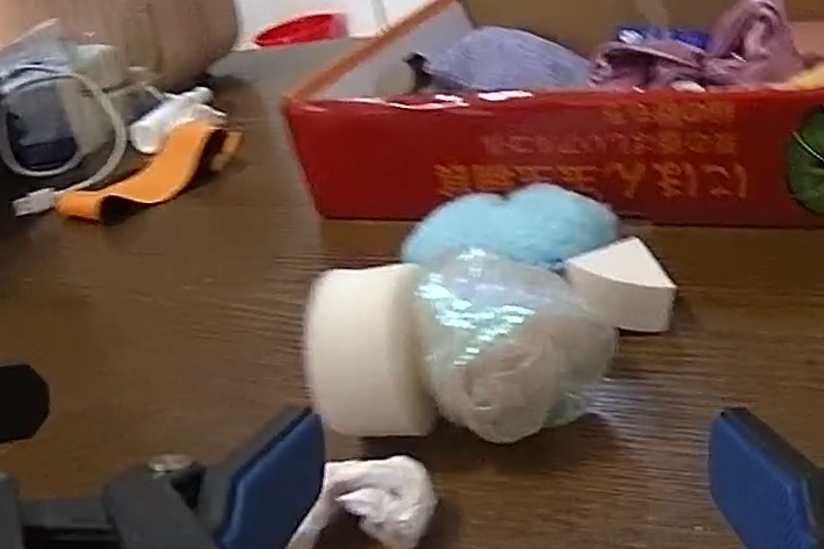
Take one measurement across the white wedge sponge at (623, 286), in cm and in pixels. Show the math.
Physical span ≈ 4.1 cm
Opposite edges: (598, 250), (656, 332)
Apparent span = √((656 - 598)² + (332 - 250)²) = 100 px
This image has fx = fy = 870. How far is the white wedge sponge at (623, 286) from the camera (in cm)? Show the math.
Depth = focal length · physical span / apparent span = 870 · 4.1 / 100 = 35.7 cm
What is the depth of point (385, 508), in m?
0.245
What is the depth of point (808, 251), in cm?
36.2
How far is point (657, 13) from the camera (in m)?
0.580
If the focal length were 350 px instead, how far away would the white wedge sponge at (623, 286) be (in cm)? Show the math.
Depth = focal length · physical span / apparent span = 350 · 4.1 / 100 = 14.3 cm
